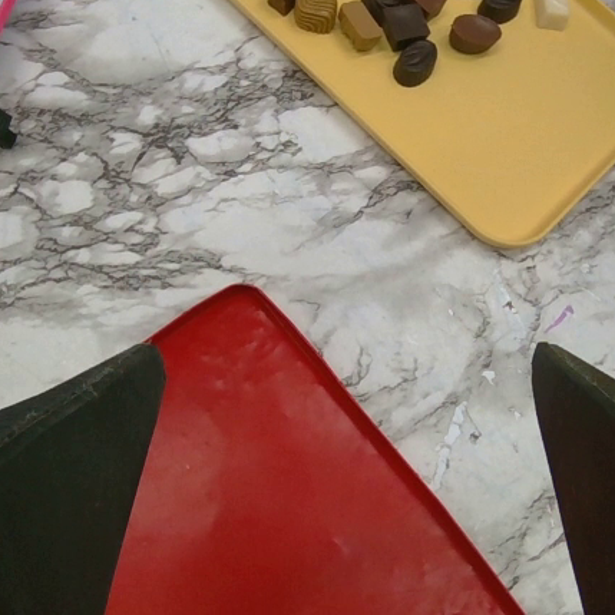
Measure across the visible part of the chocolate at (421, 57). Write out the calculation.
Actual size ≈ 3.6 cm
Opposite edges: (397, 82), (435, 44)
Size in the image = √((435 - 397)² + (82 - 44)²) = 54 px
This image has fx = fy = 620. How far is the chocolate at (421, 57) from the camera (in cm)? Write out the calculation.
Depth = focal length × actual size / size in the image = 620 × 3.6 / 54 = 41.3 cm
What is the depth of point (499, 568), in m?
0.332
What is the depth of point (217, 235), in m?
0.364
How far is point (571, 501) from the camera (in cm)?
12.1
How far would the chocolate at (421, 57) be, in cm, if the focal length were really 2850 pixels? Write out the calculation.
Depth = focal length × actual size / size in the image = 2850 × 3.6 / 54 = 190.0 cm
